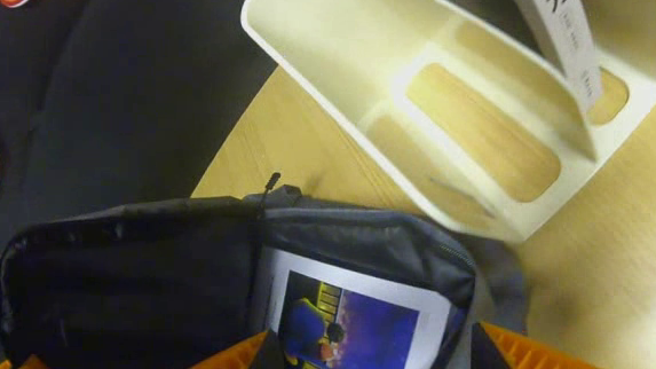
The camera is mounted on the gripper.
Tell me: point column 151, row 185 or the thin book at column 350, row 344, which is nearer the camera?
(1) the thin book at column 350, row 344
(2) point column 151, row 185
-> (1) the thin book at column 350, row 344
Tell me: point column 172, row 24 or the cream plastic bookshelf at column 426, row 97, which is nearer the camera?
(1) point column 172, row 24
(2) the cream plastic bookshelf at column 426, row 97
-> (2) the cream plastic bookshelf at column 426, row 97
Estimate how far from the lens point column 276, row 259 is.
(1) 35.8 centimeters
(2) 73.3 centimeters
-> (1) 35.8 centimeters
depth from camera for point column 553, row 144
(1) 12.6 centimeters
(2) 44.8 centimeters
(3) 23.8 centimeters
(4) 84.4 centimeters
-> (3) 23.8 centimeters
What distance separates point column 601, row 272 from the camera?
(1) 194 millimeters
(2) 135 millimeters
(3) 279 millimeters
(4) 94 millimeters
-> (1) 194 millimeters
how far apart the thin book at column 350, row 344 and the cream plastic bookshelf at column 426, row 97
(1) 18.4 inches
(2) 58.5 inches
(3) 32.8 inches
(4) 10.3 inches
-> (4) 10.3 inches
